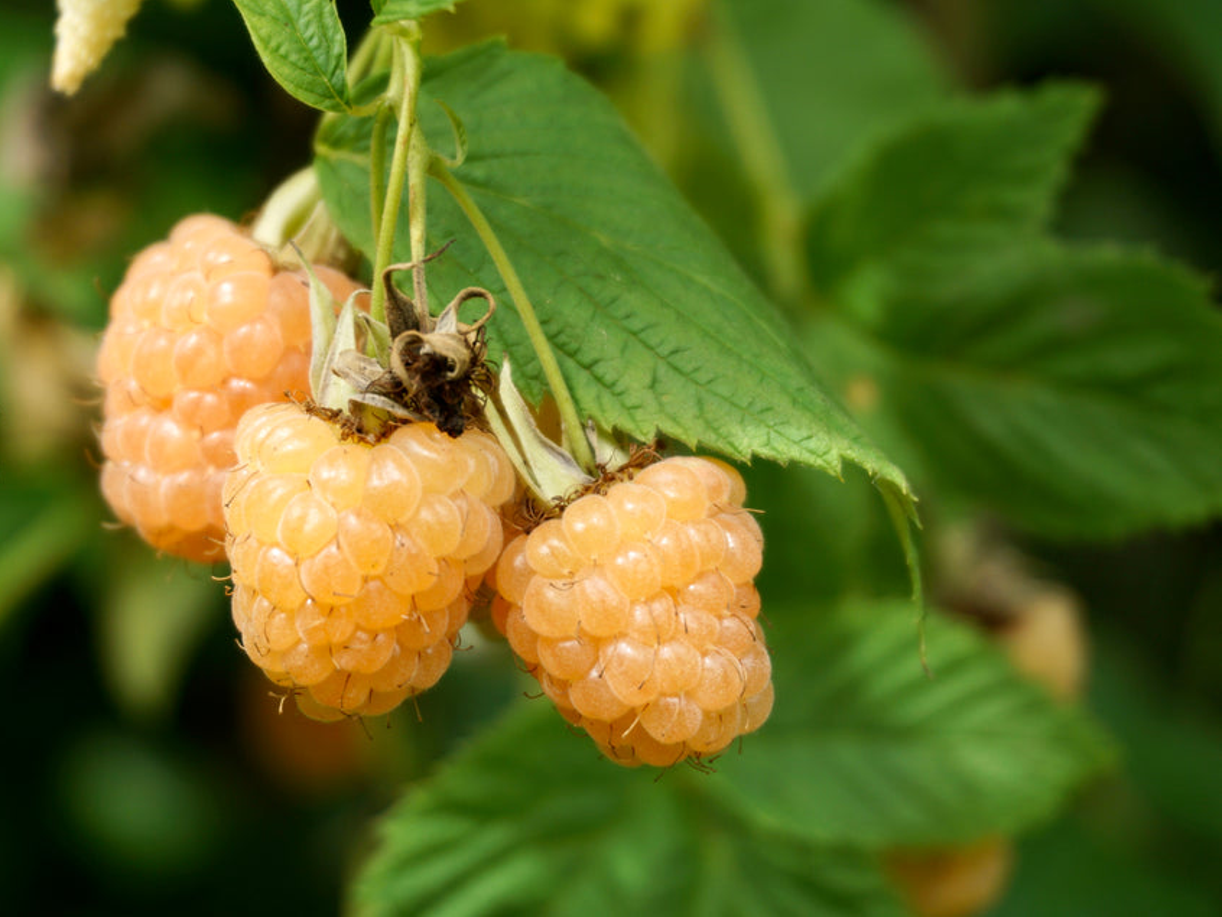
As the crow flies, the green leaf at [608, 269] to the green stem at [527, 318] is 0.01 meters.
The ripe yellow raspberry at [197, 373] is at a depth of 0.14 meters.
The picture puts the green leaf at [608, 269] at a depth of 0.14 meters.
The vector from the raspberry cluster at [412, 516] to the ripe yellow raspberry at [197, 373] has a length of 0.02 meters.
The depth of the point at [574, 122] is 0.14 meters.
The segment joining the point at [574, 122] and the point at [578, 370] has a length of 0.02 meters.
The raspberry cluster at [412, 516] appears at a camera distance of 0.13 meters.
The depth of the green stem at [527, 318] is 0.13 meters.
